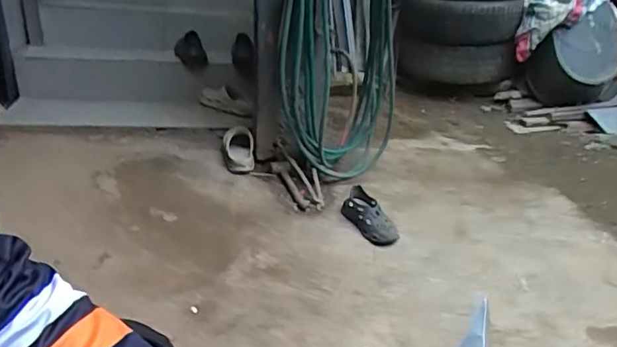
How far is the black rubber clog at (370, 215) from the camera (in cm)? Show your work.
Endpoints: (350, 190), (398, 239)
Physical span ≈ 23.4 cm
Span in the image = √((398 - 350)² + (239 - 190)²) = 69 px
Focal length ≈ 530 px
Depth = focal length × physical span / span in the image = 530 × 23.4 / 69 = 179.7 cm
